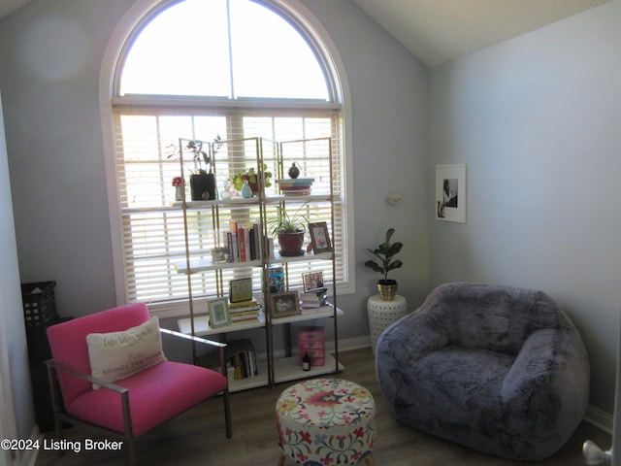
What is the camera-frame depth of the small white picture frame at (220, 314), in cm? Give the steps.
Edges: (218, 297), (218, 327)
Real size across the line of sight ≈ 21.8 cm
Size in pixels = 327 - 297 = 30 px
Focal length ≈ 450 px
Distance from the camera = focal length × real size / size in pixels = 450 × 21.8 / 30 = 327.0 cm
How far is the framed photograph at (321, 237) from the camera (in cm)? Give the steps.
Edges: (317, 222), (322, 253)
Real size across the line of sight ≈ 24.4 cm
Size in pixels = √((322 - 317)² + (253 - 222)²) = 31 px
Distance from the camera = focal length × real size / size in pixels = 450 × 24.4 / 31 = 354.2 cm
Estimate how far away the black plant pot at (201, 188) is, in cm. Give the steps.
Edges: (203, 172), (203, 200)
Real size across the line of sight ≈ 20.3 cm
Size in pixels = 200 - 172 = 28 px
Distance from the camera = focal length × real size / size in pixels = 450 × 20.3 / 28 = 326.2 cm
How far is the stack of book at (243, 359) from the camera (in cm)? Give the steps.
Edges: (237, 339), (244, 378)
Real size across the line of sight ≈ 30.7 cm
Size in pixels = √((244 - 237)² + (378 - 339)²) = 40 px
Distance from the camera = focal length × real size / size in pixels = 450 × 30.7 / 40 = 345.4 cm
